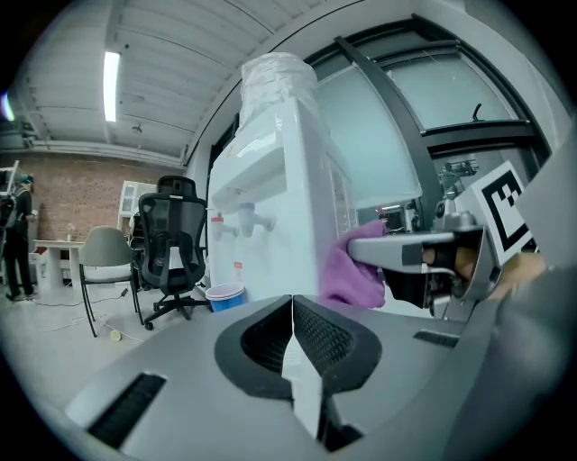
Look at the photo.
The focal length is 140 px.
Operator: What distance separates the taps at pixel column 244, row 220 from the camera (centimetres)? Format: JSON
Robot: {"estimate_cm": 17.6}
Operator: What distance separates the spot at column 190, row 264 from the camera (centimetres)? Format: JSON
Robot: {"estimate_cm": 89.6}
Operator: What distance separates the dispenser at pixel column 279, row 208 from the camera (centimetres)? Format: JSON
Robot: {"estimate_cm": 20.2}
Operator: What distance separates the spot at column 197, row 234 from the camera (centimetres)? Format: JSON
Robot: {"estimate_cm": 98.0}
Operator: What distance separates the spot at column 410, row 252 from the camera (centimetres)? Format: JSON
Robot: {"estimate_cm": 9.1}
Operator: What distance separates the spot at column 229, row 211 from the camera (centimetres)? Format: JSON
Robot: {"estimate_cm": 29.7}
